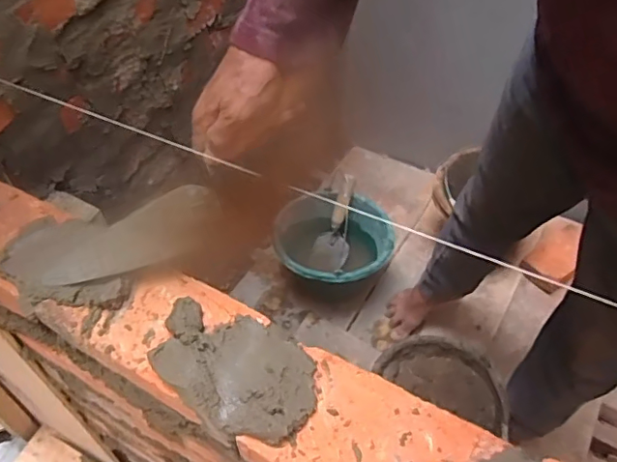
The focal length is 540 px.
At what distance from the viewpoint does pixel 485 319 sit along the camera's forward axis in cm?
123.8

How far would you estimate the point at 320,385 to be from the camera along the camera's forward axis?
0.43m

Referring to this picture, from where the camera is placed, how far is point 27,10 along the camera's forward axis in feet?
2.04

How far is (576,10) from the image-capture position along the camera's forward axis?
11.95 inches

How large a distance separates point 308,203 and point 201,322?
87.2cm

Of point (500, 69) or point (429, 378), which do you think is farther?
point (500, 69)

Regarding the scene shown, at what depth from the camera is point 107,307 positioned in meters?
0.47

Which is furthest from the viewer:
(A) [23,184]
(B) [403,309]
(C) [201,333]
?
(B) [403,309]

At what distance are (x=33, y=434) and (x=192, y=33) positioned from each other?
76.4 cm

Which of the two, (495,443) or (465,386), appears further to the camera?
(465,386)

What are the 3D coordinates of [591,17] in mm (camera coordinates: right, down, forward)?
(155, -117, 296)

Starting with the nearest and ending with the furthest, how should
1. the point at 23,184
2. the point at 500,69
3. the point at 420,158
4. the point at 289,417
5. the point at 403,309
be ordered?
1. the point at 289,417
2. the point at 23,184
3. the point at 403,309
4. the point at 500,69
5. the point at 420,158

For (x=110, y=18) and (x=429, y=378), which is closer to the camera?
(x=110, y=18)

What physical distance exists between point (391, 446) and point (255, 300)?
37.34 inches

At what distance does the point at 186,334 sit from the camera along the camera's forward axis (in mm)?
440

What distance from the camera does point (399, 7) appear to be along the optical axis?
4.117ft

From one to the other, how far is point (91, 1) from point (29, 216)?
0.32 meters

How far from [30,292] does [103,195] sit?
0.39 metres

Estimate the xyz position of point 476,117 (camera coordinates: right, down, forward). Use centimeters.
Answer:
(44.9, -30.4, 143.9)

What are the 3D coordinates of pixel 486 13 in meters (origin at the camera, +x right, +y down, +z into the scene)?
(0.425, -0.519, 1.281)

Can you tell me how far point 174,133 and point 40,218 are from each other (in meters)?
0.46

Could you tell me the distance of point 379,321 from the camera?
1.27 metres

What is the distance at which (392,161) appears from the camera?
5.173ft
